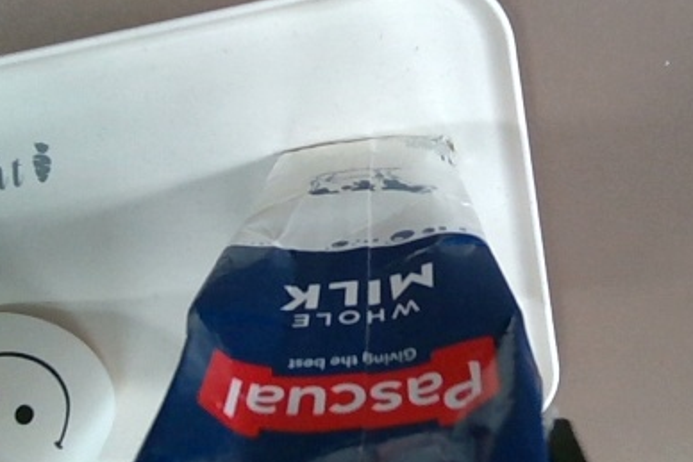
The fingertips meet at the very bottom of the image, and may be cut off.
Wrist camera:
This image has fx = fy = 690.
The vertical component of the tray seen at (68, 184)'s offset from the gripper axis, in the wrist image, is 1.9 inches up.
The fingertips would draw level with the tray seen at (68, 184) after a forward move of 4.8 inches.
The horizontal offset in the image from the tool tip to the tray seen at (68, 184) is 5.1 inches left.
